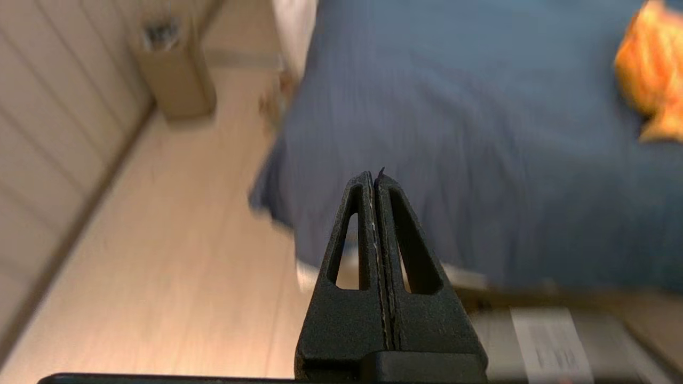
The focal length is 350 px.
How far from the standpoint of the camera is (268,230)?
0.92 m

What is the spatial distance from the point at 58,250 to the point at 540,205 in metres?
1.07

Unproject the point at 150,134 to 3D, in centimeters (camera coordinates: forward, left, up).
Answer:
(110.4, 61.4, 20.1)

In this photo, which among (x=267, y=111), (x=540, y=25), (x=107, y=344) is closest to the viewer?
(x=540, y=25)

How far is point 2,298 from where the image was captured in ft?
2.48

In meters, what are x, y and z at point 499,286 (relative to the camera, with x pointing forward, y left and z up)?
(0.472, -0.216, -0.122)

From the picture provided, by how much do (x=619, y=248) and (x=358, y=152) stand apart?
0.34 meters

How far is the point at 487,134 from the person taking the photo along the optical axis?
14.51 inches

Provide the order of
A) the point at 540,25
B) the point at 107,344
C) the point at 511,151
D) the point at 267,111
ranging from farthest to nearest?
1. the point at 267,111
2. the point at 107,344
3. the point at 540,25
4. the point at 511,151

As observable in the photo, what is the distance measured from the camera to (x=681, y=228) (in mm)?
387

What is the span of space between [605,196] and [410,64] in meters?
0.26

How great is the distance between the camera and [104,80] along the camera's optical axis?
3.079 feet

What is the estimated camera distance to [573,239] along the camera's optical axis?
0.41 m

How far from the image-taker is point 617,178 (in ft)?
1.20

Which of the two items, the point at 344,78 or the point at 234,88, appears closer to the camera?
the point at 344,78

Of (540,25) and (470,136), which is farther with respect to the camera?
(540,25)

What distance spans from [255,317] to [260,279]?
8.8cm

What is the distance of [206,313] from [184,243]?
0.657 feet

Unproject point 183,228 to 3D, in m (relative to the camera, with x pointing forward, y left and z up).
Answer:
(0.921, 0.424, -0.082)

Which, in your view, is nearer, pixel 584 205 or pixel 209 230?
pixel 584 205

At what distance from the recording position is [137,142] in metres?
1.09

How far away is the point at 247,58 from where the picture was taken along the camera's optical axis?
4.309 feet

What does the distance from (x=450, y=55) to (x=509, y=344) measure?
17.84 inches
